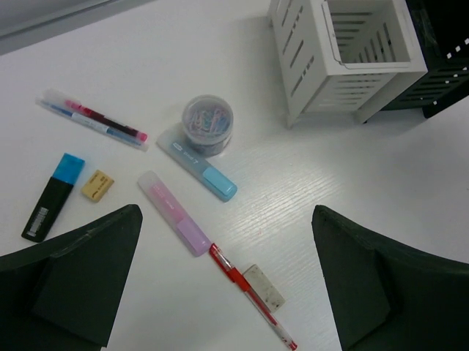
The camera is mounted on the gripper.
1. Work out how long the small tan block at pixel column 100, row 182 is. Measure in centimetres.
Maybe 3.3cm.
2. The small tan block at pixel column 100, row 182: how wide in centimetres?
I'd say 2.3cm.
3. How far from the small tan block at pixel column 100, row 182 is the white container at pixel column 350, row 55 in centimetres?
It comes to 35.6cm.
